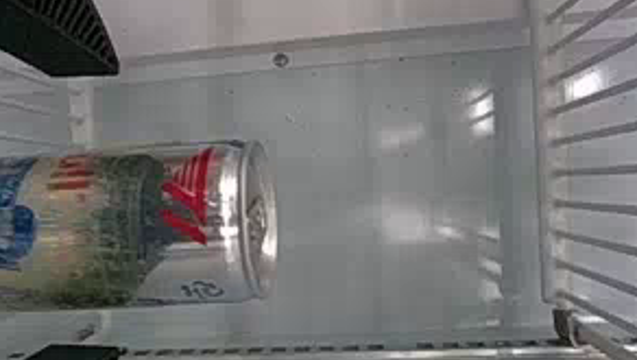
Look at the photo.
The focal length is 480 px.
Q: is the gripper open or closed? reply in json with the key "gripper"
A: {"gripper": "open"}
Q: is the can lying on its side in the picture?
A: yes, it is
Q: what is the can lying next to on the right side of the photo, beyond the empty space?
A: a white wire rack is to the right of the can.
Q: how far behind the can at x=140, y=225, depth-wise, is point x=302, y=258?
A: 0.170 metres
